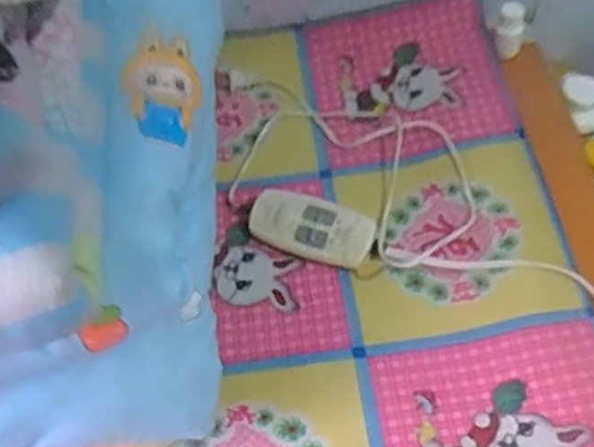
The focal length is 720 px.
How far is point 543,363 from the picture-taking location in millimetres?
607

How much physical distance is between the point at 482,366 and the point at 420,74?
0.349 meters

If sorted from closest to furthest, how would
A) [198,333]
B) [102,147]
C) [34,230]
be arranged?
[34,230]
[102,147]
[198,333]

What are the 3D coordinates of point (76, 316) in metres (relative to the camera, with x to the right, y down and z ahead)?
(-0.120, 0.051, 0.397)

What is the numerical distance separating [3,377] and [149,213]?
0.489 feet

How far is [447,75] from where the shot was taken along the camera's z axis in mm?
801

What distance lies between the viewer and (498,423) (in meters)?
0.585

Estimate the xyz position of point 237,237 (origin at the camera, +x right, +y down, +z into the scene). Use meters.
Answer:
(-0.059, 0.015, 0.725)

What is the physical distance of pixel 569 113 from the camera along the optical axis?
792mm

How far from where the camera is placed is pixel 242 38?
0.838 metres

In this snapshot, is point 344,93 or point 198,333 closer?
point 198,333

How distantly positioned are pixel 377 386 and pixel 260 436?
110 mm

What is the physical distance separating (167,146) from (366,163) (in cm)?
32.4

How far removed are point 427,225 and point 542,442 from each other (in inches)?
9.31

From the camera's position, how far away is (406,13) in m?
0.830

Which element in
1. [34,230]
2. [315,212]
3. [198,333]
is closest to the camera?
[34,230]

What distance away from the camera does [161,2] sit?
22.06 inches

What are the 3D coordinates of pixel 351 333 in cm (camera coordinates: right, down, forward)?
(5.0, 10.1, 64.8)

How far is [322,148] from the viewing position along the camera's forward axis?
0.779 m

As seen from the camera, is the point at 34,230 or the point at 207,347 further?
the point at 207,347

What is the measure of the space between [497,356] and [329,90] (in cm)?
37.2

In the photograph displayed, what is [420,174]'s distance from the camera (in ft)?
2.408

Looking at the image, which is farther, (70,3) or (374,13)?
(374,13)
